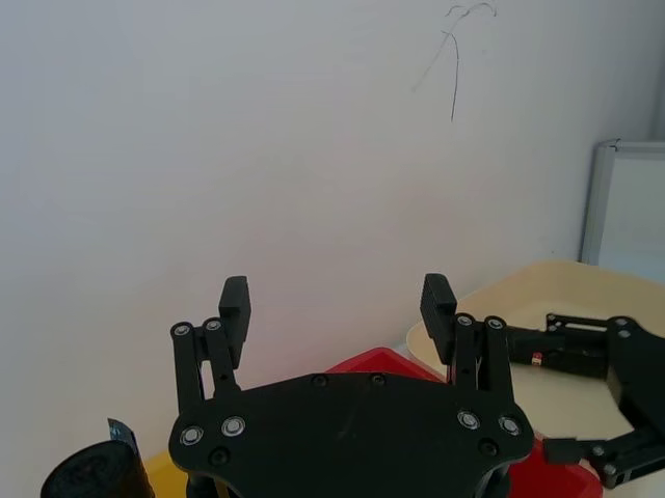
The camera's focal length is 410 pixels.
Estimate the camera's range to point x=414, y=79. It's 46.1 centimeters away.
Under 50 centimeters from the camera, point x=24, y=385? Yes
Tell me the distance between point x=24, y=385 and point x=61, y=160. approx 17.2 centimeters
